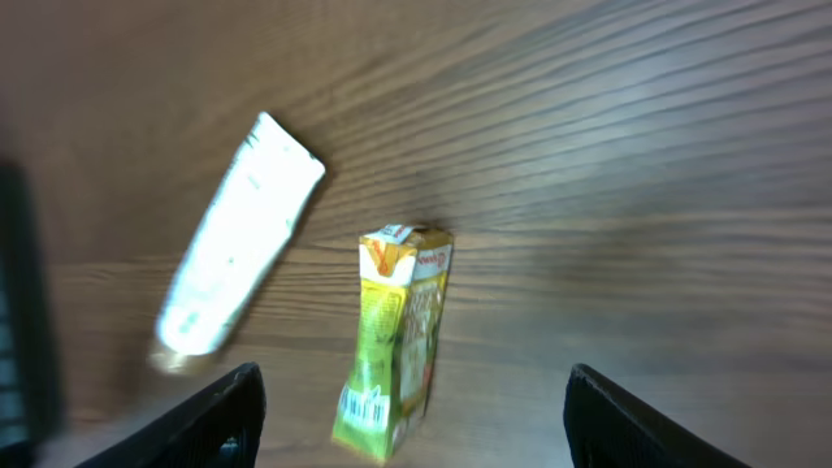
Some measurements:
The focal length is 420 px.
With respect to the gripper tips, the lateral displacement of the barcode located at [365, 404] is 0.026 m to the left.
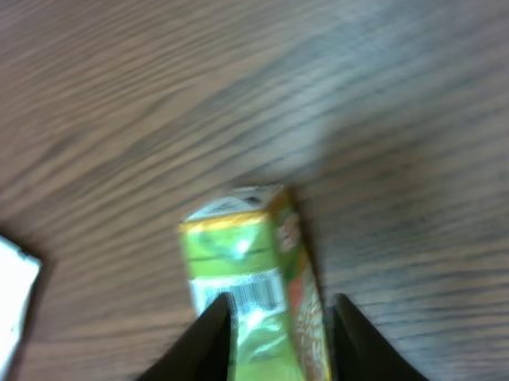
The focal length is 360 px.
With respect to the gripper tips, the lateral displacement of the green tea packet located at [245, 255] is 0.013 m to the left.
